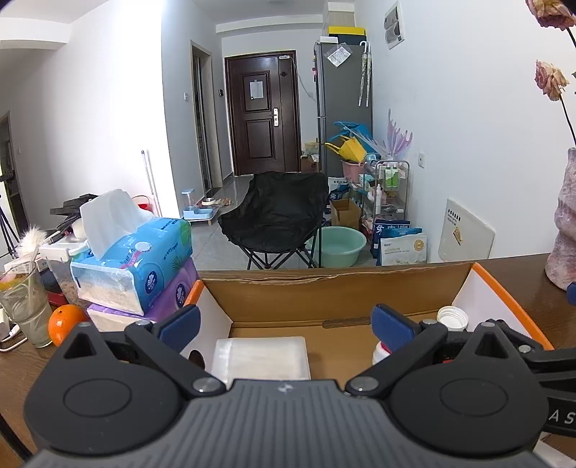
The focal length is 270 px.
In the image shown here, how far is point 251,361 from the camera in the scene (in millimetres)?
209

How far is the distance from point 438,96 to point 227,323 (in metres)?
1.513

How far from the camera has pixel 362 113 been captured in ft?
8.105

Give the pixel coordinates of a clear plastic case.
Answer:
(260, 354)

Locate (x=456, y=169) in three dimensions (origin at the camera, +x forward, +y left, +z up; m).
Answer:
(1.096, -0.832, 0.347)

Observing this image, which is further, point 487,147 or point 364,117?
point 364,117

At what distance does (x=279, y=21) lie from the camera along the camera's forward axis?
3.136 metres

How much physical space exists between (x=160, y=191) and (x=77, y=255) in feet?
8.020

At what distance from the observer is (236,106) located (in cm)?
399.9

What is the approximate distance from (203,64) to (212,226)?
2479 millimetres

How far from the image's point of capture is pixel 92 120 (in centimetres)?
205.0

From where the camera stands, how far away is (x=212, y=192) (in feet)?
11.321

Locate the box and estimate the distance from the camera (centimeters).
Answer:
[324, 283], 27.7 centimeters

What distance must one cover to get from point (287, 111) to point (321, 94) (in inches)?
68.19

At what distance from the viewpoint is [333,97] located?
242.5 centimetres

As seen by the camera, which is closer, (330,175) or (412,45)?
(412,45)

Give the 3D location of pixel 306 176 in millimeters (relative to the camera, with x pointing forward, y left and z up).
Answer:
(1475, -109, 351)

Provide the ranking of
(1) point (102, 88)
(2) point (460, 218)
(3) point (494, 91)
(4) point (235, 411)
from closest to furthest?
(4) point (235, 411), (3) point (494, 91), (2) point (460, 218), (1) point (102, 88)

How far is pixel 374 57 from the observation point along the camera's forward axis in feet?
6.747
